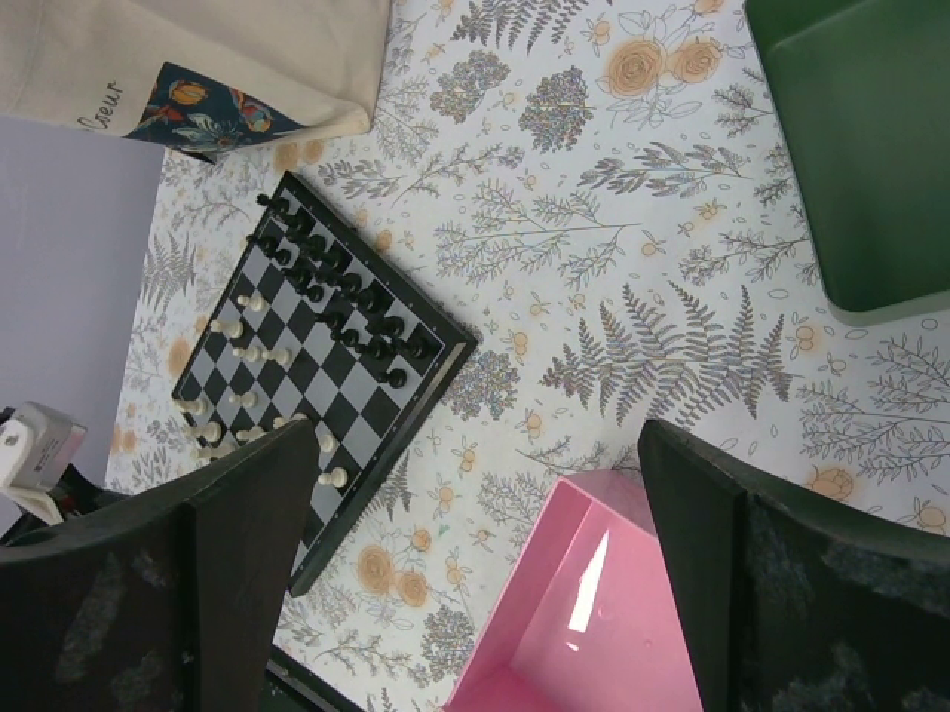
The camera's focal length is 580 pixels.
To slide the board at pixel [328, 384] toward the centre of the photo, which side of it should you push on, left or right?
[a] left [b] right
a

If the camera rolled a full turn around its lens axis, which side of the image would the board at pixel [328, 384] be on, left or right?
[a] left [b] right
a

